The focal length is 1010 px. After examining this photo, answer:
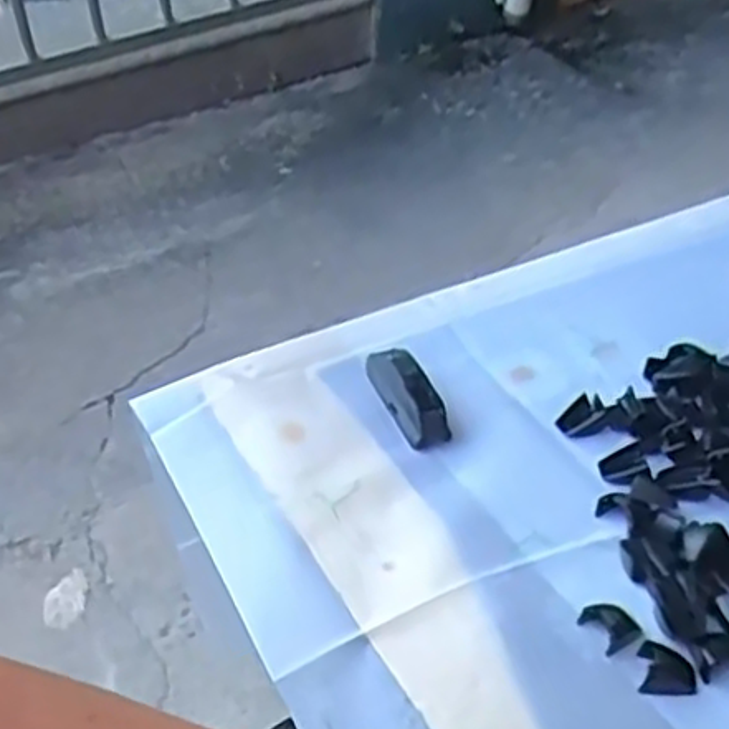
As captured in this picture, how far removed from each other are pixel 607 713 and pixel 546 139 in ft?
4.654

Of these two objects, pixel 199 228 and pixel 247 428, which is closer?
pixel 247 428

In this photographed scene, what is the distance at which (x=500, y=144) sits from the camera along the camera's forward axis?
1708 mm

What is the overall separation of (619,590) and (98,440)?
88.0cm

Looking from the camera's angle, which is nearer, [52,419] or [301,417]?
[301,417]

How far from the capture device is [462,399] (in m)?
0.537

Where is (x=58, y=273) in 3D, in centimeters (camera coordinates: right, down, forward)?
(-44.4, -13.0, 146.2)

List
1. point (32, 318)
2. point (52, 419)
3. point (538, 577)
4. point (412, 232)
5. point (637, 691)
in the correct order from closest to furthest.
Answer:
point (637, 691) → point (538, 577) → point (52, 419) → point (32, 318) → point (412, 232)

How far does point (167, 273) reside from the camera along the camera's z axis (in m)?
1.468

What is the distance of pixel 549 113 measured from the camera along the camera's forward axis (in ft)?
5.813

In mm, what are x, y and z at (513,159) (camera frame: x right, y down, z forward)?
(227, -311, 1651)

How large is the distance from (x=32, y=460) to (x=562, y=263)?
29.57 inches

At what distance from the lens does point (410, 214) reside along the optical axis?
1.592 m

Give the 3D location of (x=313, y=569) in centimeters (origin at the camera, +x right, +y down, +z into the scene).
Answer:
(-2.3, 9.3, 44.8)

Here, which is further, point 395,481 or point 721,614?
point 395,481

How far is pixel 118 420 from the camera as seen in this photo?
1224 millimetres

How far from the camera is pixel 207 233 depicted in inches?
59.63

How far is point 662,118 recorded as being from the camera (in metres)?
1.754

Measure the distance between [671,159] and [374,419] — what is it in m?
1.271

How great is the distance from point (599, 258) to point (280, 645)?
1.080ft

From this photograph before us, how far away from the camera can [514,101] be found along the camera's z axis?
1.789 metres

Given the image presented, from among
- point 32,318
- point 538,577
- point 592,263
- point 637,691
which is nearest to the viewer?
point 637,691

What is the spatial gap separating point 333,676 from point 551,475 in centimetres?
14.8
